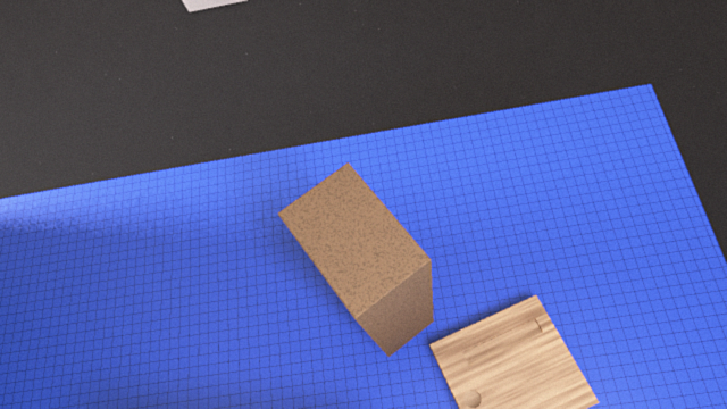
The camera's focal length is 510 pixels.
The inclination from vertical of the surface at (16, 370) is 90°.
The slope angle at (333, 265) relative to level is 0°.
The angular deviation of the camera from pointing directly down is 24°.
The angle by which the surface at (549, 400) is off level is 0°.
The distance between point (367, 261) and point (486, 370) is 23 centimetres.
